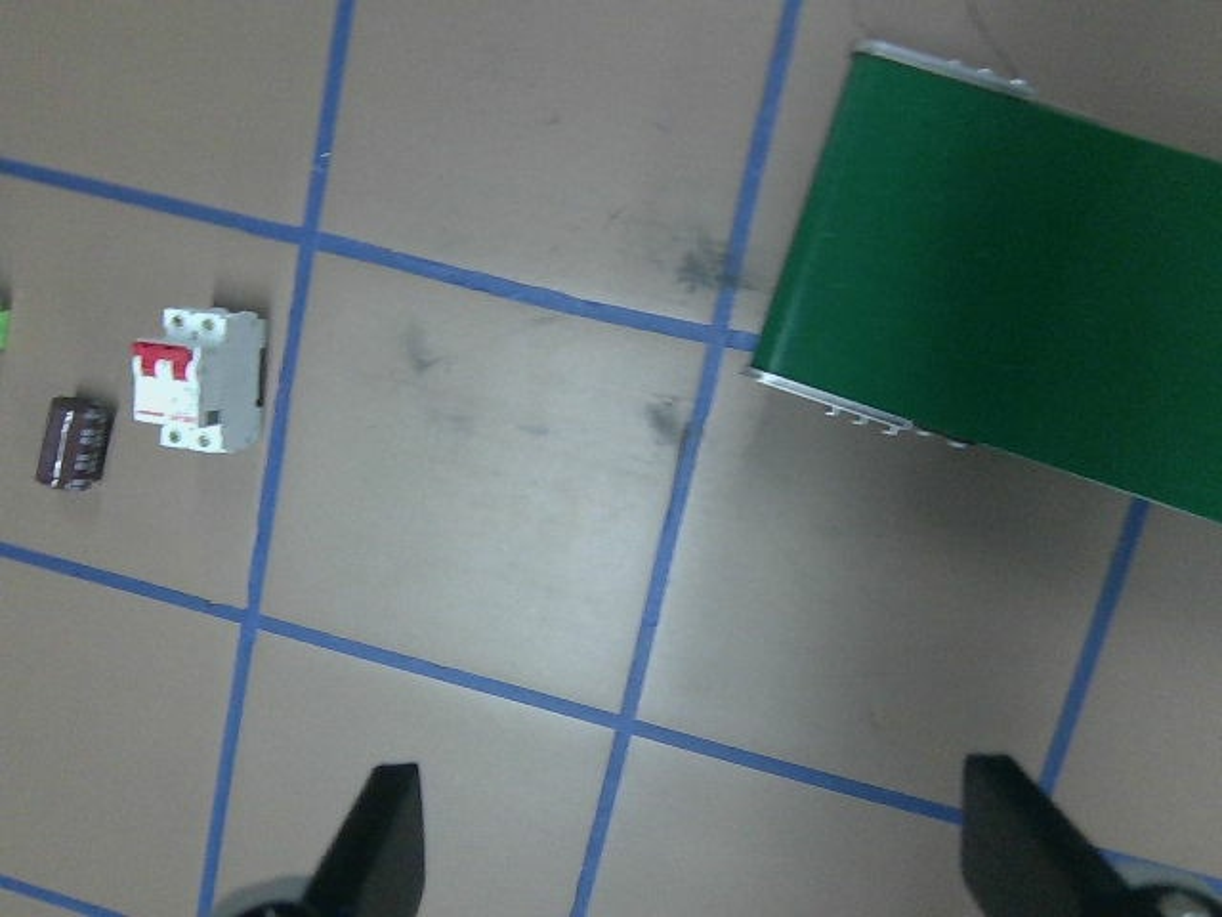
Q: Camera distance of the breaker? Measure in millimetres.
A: The distance between the lens and the breaker is 473 millimetres.
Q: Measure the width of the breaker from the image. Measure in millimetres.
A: Measured across, the breaker comes to 73 millimetres.
